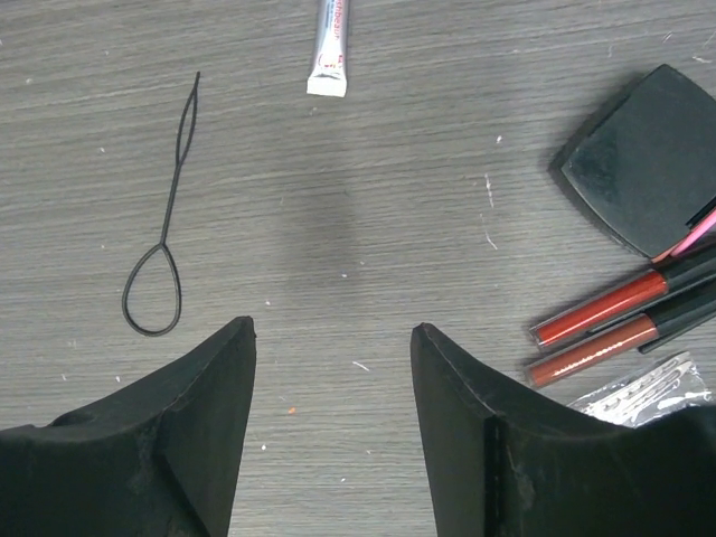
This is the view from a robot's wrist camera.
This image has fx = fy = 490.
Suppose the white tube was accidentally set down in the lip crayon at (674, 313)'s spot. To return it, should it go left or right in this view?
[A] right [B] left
[B] left
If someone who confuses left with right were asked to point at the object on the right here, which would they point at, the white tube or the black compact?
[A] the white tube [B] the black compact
[A] the white tube
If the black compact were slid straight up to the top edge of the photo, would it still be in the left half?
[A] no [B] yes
[A] no
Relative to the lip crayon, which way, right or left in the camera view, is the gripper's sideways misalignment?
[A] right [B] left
[B] left
